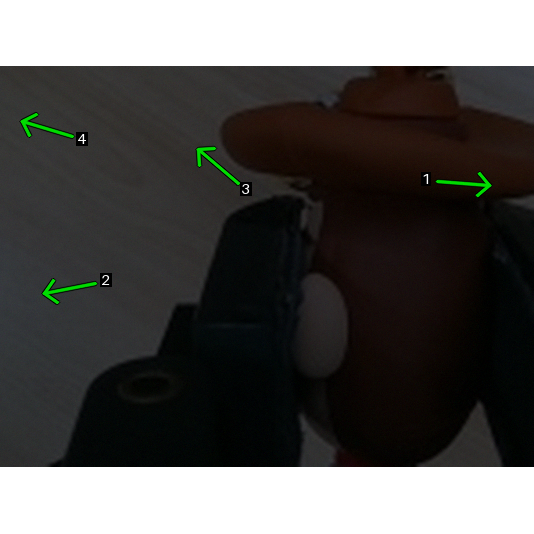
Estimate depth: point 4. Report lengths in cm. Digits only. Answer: 29.0
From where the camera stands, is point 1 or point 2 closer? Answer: point 1
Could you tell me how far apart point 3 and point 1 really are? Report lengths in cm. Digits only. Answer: 21.1
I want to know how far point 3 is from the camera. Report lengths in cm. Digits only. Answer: 28.4
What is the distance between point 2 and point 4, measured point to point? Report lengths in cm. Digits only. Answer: 6.3
